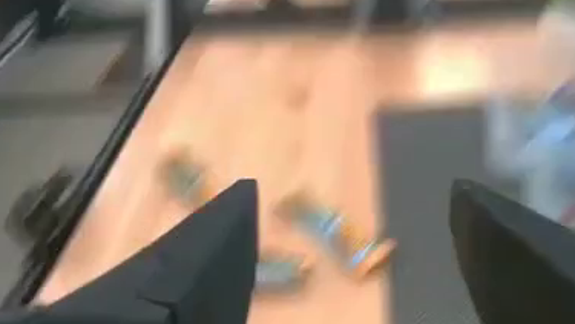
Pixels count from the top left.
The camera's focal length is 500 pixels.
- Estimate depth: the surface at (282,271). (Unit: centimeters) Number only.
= 46.0
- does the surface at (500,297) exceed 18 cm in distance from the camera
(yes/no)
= No.
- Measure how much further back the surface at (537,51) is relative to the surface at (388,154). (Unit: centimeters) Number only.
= 9.8
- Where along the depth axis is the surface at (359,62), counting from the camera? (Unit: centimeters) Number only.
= 70.3
